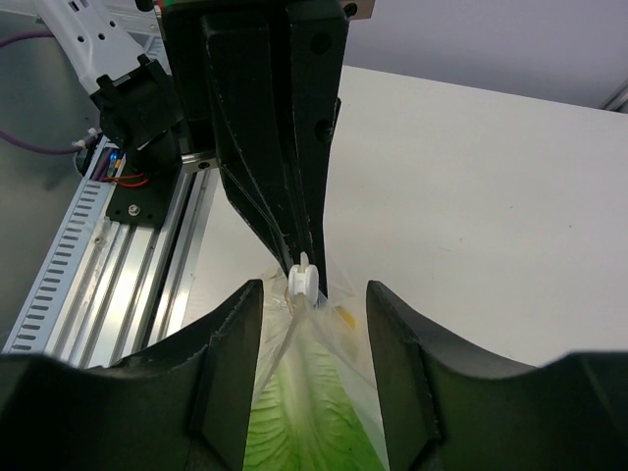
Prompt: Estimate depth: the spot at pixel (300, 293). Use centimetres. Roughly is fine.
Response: 16cm.

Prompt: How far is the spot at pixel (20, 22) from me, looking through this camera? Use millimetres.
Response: Approximately 607mm.

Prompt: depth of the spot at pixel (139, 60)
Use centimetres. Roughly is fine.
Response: 39cm.

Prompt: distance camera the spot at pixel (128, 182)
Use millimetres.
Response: The depth is 492mm.

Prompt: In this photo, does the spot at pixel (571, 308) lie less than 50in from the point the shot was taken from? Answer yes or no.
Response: Yes.

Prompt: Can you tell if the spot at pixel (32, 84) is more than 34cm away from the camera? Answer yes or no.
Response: Yes.

